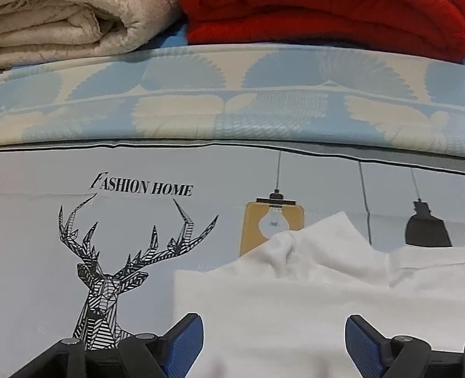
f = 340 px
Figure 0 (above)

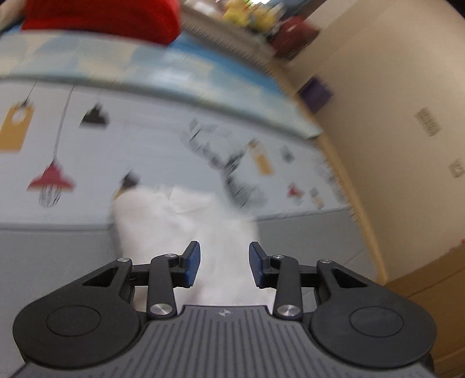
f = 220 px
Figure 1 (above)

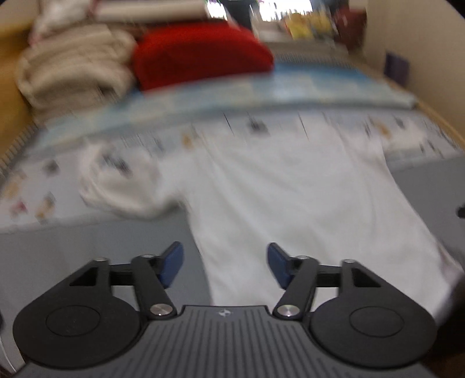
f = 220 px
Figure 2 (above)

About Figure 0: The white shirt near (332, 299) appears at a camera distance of 27 cm.
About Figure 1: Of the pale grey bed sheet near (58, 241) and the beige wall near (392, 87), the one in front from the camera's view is the pale grey bed sheet.
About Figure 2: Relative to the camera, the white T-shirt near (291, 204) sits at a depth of 37 cm.
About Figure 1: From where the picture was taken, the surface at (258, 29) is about 113 cm away.
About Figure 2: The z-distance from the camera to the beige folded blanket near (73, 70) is 60 cm.
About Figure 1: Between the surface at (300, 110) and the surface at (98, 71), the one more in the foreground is the surface at (98, 71).
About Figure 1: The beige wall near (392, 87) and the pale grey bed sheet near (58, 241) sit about 169 cm from each other.
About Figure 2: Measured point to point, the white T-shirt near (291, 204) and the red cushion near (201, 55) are 68 cm apart.
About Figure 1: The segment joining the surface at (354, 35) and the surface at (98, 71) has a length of 173 cm.
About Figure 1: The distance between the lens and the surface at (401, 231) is 98 cm.
